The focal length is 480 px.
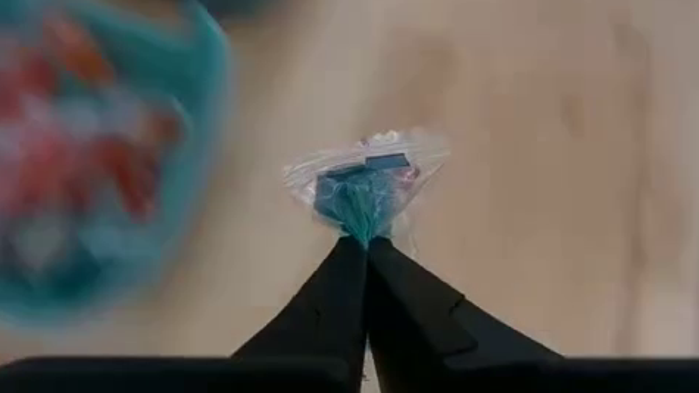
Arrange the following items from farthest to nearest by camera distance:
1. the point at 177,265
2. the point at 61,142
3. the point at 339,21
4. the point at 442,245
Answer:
the point at 339,21 > the point at 442,245 > the point at 177,265 > the point at 61,142

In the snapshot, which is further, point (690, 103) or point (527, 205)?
point (690, 103)

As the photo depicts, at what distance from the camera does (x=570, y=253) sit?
0.950 feet

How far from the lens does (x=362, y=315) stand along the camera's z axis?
0.236 ft

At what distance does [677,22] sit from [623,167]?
0.13 m

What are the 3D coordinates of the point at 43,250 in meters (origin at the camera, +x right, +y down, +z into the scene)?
(-0.138, 0.025, 0.208)

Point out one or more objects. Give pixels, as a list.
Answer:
- small clear-wrapped teal candy (364, 189)

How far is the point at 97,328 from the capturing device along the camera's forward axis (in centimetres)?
23.3

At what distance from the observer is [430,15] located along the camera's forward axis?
1.033 feet

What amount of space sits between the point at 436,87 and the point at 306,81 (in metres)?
0.08

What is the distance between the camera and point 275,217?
264mm

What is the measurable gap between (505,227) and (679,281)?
113 mm

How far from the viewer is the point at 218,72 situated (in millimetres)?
197

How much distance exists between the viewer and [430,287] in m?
0.08

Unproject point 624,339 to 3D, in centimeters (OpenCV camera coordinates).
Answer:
(15.8, 8.2, 28.2)

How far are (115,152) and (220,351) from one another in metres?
0.11

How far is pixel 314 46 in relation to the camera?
29.4 cm

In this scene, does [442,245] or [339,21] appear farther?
[339,21]
